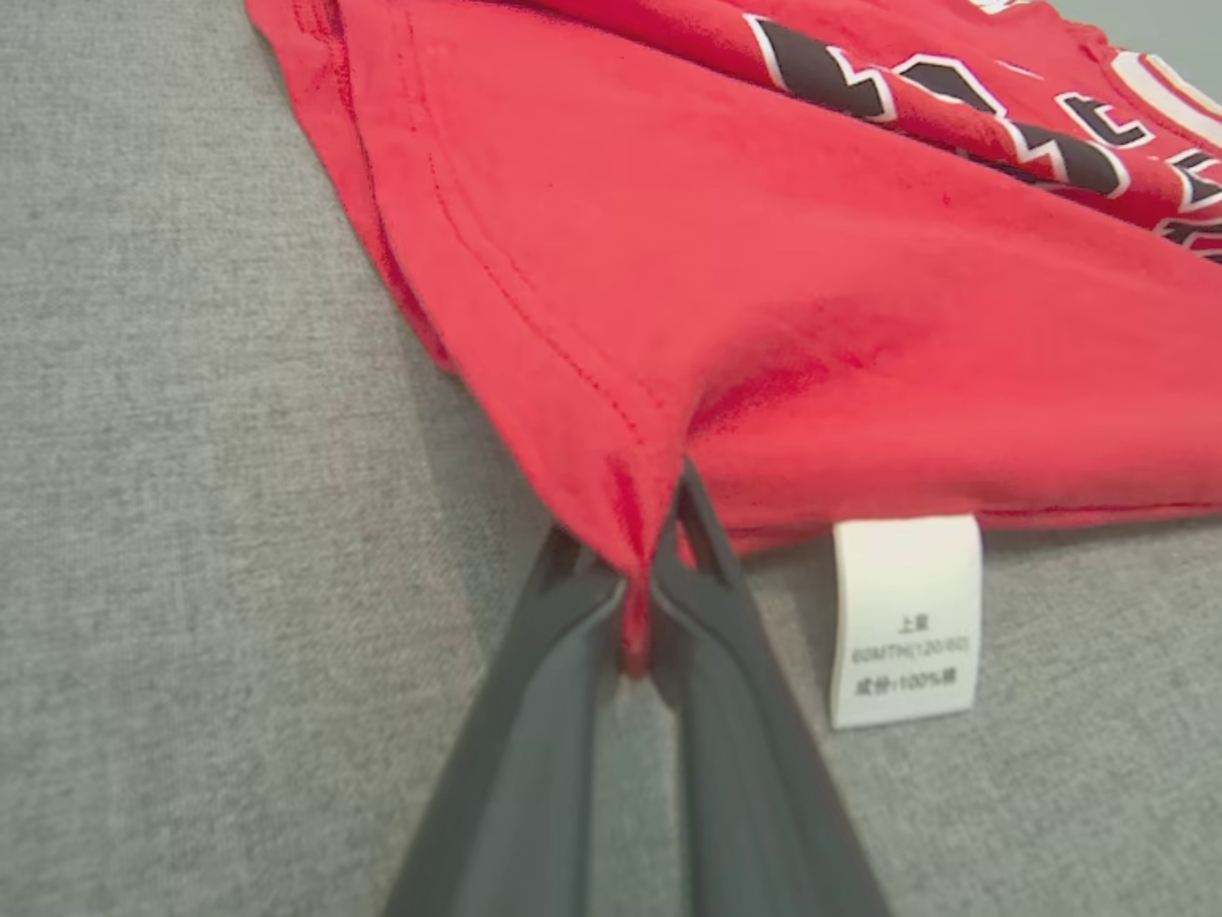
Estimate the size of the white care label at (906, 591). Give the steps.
Physical span ≈ 3.0 cm
Endpoints: (906, 521), (906, 718)
Span in pixels = 718 − 521 = 197 px
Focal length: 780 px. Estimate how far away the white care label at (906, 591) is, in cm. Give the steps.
Depth = focal length × physical span / span in pixels = 780 × 3.0 / 197 = 11.9 cm
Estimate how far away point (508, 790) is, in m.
0.060
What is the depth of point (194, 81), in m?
0.176
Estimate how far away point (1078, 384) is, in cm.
17.4
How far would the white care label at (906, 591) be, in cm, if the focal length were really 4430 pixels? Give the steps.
Depth = focal length × physical span / span in pixels = 4430 × 3.0 / 197 = 67.5 cm
